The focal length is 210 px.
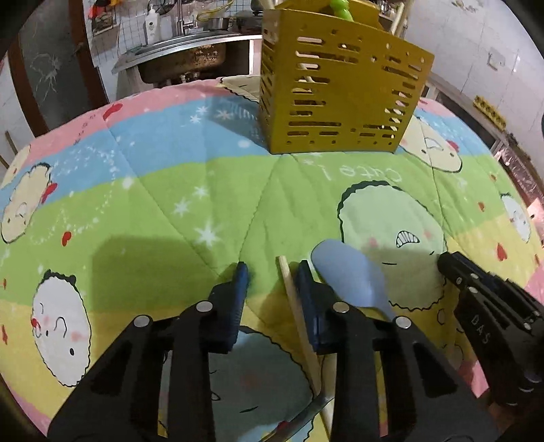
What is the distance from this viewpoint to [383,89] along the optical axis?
14.0cm

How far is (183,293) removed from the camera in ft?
0.368

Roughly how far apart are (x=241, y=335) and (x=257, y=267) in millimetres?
43

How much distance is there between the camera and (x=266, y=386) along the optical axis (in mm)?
85

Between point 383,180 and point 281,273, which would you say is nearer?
point 281,273

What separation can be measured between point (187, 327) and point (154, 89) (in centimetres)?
34.6

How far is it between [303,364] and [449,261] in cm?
13.3

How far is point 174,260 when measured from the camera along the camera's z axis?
0.123 metres

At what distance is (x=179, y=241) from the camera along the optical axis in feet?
0.428

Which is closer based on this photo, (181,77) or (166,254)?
(166,254)

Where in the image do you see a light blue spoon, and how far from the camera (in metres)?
(347, 275), 0.117 metres

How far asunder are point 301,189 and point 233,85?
0.195 meters

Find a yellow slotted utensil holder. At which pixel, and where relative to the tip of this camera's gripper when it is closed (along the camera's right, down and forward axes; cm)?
(340, 102), offset (5.7, -13.0, 2.0)

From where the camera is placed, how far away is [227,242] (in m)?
0.132

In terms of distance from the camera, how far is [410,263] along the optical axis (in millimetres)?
129

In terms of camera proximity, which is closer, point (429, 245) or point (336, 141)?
point (429, 245)

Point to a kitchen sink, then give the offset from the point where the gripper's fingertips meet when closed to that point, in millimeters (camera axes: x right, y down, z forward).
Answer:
(184, 61), offset (-389, -721, 552)

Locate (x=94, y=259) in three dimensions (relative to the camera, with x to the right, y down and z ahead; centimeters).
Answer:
(-13.5, 3.3, 11.4)

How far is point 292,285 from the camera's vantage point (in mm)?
116

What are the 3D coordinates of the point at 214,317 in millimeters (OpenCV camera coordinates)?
(-23, 40, 75)
